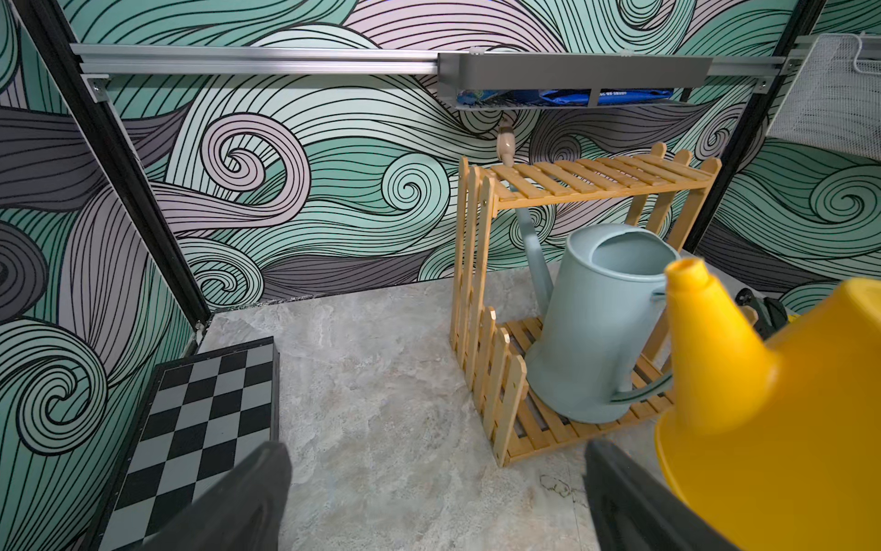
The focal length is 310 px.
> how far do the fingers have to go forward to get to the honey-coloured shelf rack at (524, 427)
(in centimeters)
21.3 centimeters.
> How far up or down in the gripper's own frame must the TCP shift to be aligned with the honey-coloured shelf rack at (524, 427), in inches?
9.9 inches down.
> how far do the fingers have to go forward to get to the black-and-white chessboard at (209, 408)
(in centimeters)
21.8 centimeters.
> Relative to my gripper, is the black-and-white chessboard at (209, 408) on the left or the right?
Left.
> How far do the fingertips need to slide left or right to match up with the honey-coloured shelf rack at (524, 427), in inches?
4.6 inches right.
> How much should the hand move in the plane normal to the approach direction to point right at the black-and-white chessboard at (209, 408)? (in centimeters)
28.5 centimeters left, 22.2 centimeters down.
